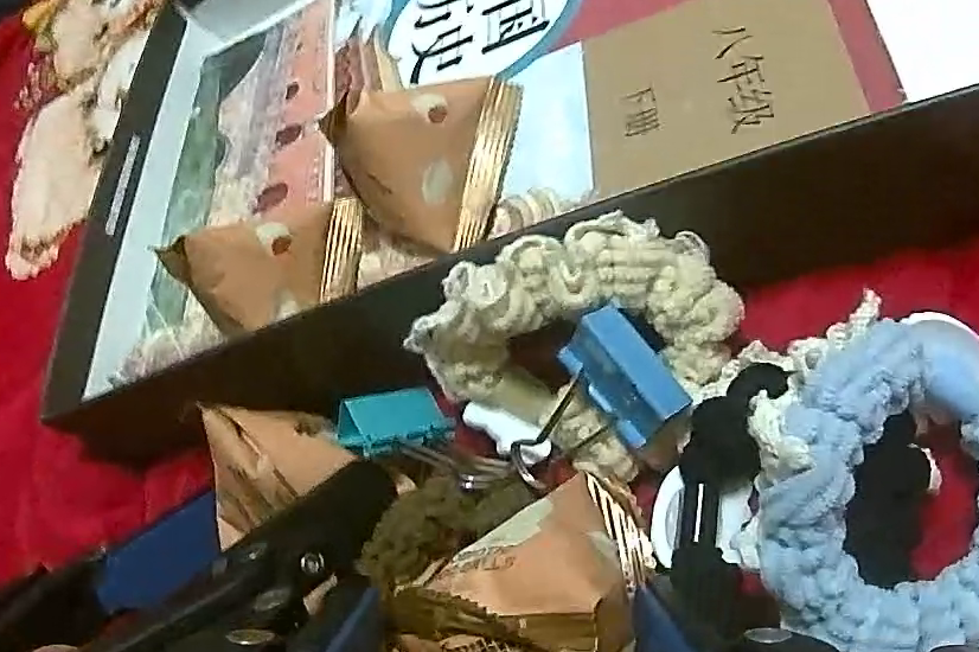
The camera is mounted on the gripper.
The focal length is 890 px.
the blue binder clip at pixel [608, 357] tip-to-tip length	2.7 cm
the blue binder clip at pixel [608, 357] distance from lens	17.1 cm
